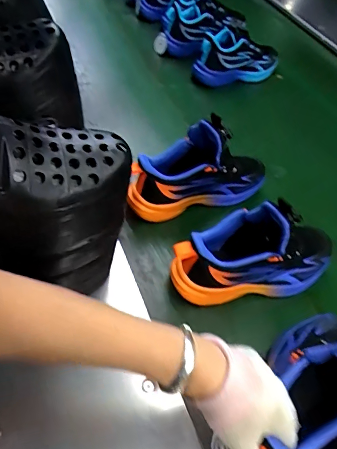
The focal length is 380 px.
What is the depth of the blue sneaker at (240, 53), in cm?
87.8
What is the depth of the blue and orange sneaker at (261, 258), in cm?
51.9
